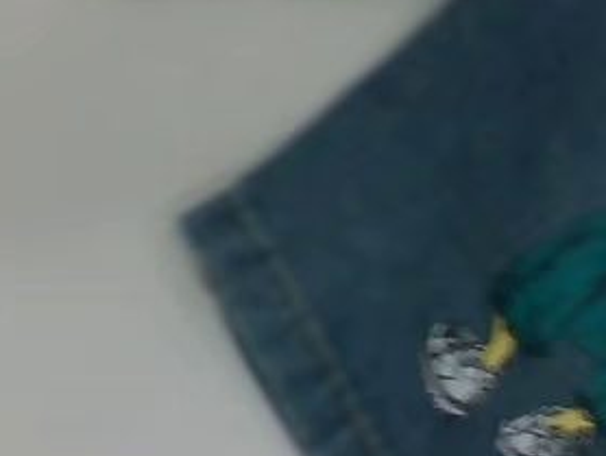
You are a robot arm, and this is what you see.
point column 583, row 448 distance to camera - 36.8 cm
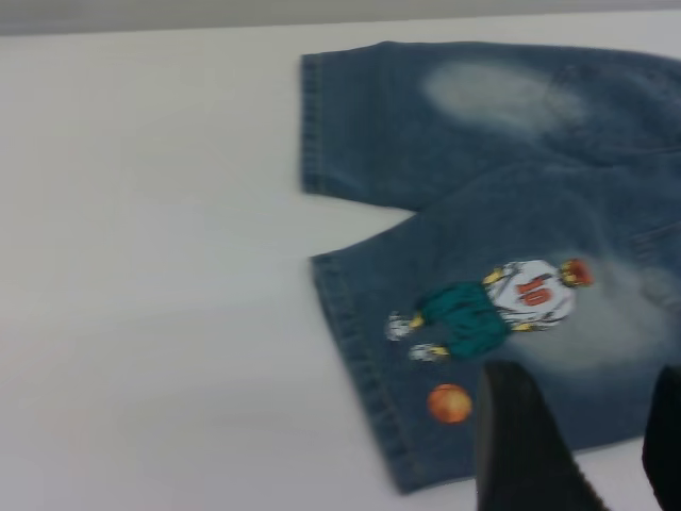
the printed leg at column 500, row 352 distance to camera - 48.0 cm
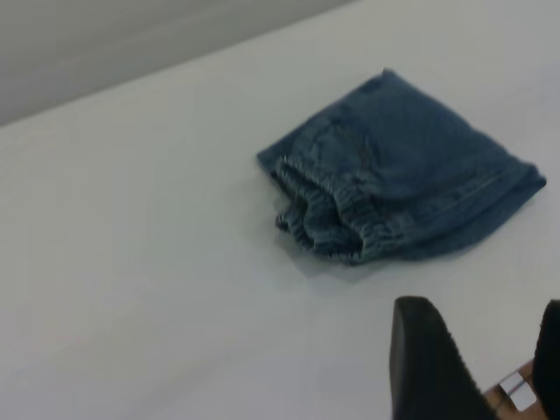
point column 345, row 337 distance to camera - 53.8 cm
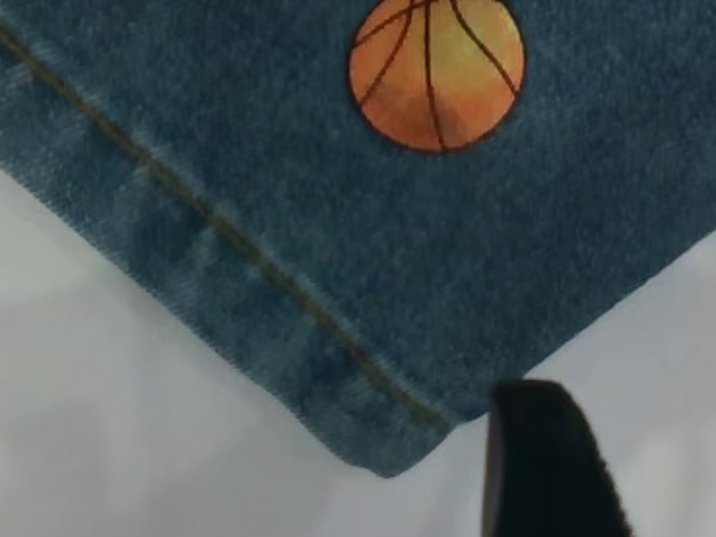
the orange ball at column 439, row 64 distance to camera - 19.1 cm
